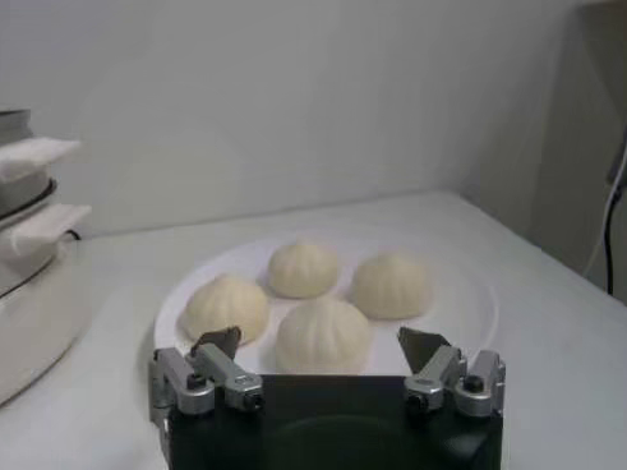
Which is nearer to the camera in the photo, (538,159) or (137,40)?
(137,40)

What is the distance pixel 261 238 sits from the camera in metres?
0.58

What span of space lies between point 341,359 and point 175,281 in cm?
27.5

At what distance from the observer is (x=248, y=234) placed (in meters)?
0.65

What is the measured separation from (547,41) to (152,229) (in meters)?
0.67

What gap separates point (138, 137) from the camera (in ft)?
2.06

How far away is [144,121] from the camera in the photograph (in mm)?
620

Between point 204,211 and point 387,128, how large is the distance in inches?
12.55

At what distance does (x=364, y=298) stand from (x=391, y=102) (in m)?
0.35

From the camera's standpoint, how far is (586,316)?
433 millimetres

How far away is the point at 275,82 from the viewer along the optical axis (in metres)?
0.61

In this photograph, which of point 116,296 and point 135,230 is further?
point 135,230

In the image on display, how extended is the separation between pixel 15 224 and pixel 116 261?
0.27 metres

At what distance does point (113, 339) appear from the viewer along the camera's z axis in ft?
1.34

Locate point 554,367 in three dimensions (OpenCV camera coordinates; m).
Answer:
(0.209, 0.114, 0.365)

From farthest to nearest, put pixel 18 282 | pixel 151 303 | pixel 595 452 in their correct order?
pixel 151 303 > pixel 18 282 > pixel 595 452

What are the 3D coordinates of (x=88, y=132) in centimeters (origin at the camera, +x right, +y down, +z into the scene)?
(-34.0, -15.5, 62.0)

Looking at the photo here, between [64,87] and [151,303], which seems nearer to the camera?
[151,303]

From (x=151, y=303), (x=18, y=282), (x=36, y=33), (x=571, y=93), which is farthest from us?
(x=571, y=93)

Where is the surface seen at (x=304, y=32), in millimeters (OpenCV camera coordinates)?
(-13, -286, 591)

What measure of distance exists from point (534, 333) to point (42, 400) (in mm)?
446

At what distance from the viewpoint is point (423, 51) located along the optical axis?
0.61 m

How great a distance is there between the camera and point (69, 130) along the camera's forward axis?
617mm
